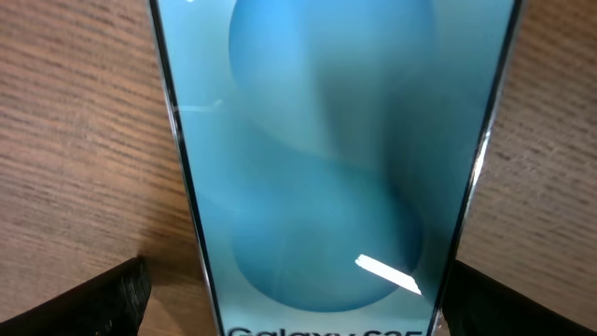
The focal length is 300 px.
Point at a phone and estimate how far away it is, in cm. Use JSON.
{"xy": [332, 93], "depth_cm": 6.6}
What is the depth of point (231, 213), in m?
0.08
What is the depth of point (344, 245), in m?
0.08
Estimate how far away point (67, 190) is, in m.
0.09
